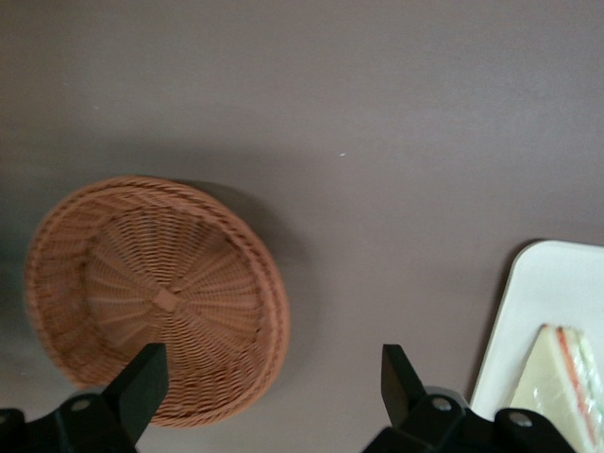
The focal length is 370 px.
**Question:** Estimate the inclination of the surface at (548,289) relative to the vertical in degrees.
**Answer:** About 89°

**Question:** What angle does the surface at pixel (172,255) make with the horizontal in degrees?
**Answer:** About 2°

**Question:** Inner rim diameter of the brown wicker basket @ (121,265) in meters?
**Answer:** About 0.271 meters

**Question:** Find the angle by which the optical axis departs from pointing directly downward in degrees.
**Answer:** About 16°

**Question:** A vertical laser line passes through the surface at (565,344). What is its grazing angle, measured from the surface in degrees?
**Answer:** About 87°

